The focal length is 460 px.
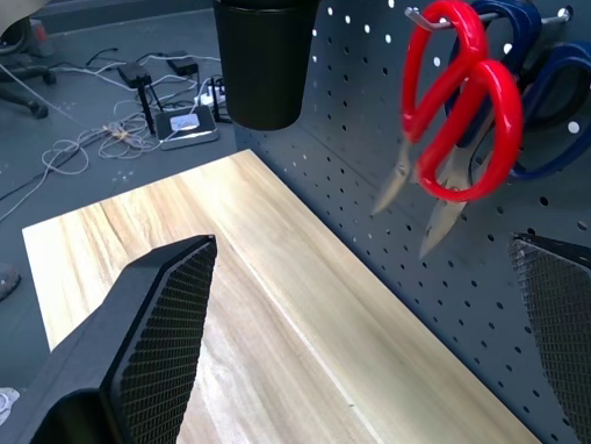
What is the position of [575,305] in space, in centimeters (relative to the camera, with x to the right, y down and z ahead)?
(4.9, 1.5, 7.8)

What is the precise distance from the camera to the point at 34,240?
517mm

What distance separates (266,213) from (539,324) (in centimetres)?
44.8

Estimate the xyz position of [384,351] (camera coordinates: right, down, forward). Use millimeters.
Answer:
(76, 109, 388)

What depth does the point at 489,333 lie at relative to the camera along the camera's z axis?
1.108ft

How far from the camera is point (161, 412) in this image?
0.074 metres

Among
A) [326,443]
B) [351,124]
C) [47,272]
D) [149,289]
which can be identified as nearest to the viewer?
[149,289]

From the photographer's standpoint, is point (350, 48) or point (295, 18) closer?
point (295, 18)

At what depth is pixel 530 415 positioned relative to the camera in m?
0.331

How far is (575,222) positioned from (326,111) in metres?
0.247

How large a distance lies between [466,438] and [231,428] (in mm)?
172

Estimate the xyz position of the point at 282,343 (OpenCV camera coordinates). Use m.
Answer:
(-0.011, 0.104, 0.399)

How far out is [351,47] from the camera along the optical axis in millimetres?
347

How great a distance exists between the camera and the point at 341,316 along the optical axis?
41.7 cm

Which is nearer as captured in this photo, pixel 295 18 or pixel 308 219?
pixel 295 18

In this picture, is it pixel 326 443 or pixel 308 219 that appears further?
pixel 308 219

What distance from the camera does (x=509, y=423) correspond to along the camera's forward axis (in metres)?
0.337

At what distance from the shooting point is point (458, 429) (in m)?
0.336

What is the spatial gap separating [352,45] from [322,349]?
24.8 cm

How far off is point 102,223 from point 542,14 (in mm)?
479

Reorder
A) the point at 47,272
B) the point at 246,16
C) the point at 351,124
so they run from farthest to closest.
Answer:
the point at 47,272
the point at 351,124
the point at 246,16

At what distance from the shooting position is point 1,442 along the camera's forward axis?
0.056 meters

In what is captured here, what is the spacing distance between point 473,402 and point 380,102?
241 mm
